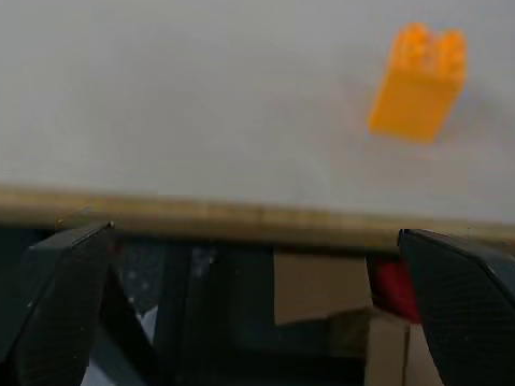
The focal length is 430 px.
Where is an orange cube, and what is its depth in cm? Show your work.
Position in the image: (418, 84)
Opposite edges: (404, 138), (437, 37)
Apparent size = √((437 − 404)² + (138 − 37)²) = 106 px
True size ≈ 4.7 cm
Depth = focal length × true size / apparent size = 430 × 4.7 / 106 = 19.1 cm
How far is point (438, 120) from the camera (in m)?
0.19
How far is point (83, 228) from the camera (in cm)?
9.7
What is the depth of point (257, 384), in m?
0.89
